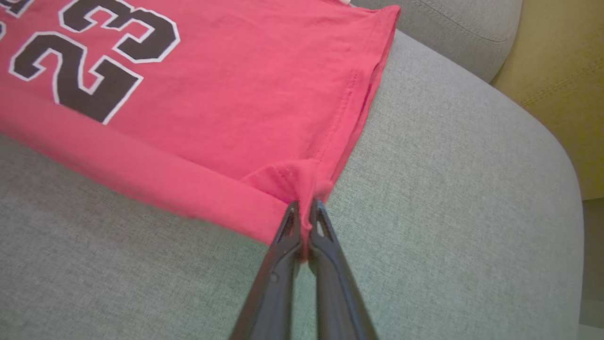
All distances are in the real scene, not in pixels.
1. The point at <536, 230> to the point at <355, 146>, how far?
around 18.9 cm
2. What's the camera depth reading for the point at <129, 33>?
around 15.2 cm
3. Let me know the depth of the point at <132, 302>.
around 12.4 cm
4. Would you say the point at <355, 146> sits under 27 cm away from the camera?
yes
